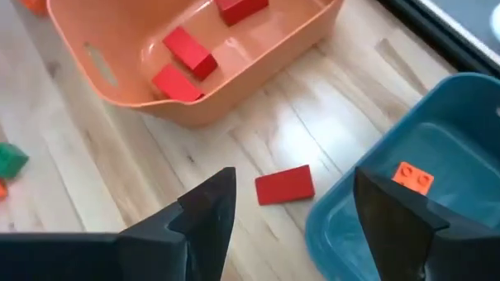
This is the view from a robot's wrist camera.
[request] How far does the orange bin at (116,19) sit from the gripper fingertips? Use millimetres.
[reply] ~321 millimetres.
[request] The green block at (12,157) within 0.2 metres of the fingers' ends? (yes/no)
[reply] No.
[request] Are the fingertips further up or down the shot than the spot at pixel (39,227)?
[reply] Up.
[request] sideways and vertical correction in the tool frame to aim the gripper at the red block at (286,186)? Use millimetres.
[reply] 10 millimetres to the right, 91 millimetres down.
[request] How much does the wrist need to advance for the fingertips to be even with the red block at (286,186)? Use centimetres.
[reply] ~14.4 centimetres.
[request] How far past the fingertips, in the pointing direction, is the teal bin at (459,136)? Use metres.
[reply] ~0.157 metres.
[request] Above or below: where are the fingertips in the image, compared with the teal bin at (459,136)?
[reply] Below.
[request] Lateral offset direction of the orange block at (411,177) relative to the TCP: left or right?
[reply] Right.
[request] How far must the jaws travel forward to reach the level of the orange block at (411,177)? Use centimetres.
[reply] ~12.0 centimetres.
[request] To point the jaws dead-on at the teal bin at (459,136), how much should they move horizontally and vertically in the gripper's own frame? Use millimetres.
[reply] 186 millimetres to the right, 41 millimetres down.
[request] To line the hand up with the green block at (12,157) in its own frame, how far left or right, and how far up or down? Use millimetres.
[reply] 321 millimetres to the left, 84 millimetres down.
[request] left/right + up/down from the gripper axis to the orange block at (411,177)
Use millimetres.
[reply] 123 millimetres to the right, 67 millimetres down.
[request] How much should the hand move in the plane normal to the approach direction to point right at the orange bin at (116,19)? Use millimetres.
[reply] 190 millimetres to the left, 74 millimetres up.
